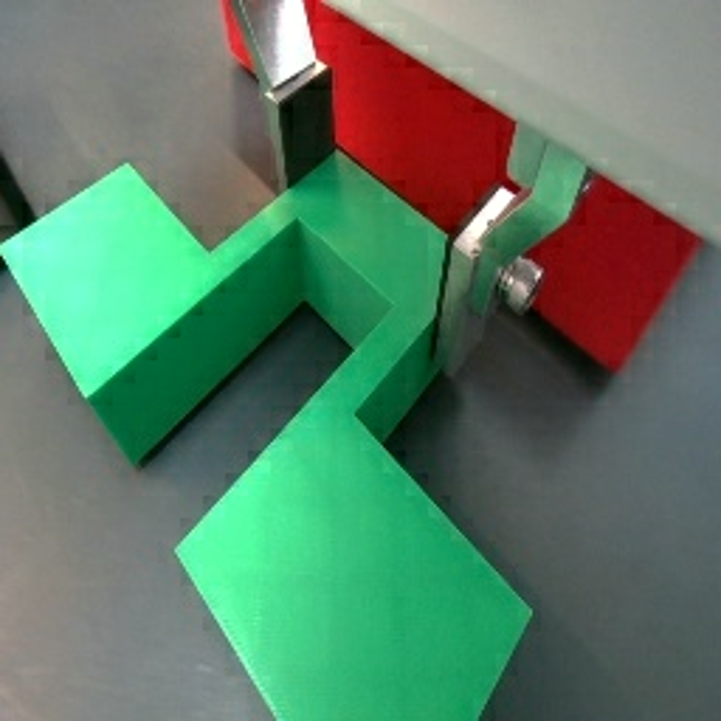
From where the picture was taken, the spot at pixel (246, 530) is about 10.8 centimetres away.
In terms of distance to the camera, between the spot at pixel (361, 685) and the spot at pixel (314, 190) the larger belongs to the spot at pixel (314, 190).
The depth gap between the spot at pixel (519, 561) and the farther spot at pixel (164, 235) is 3.1 centimetres.
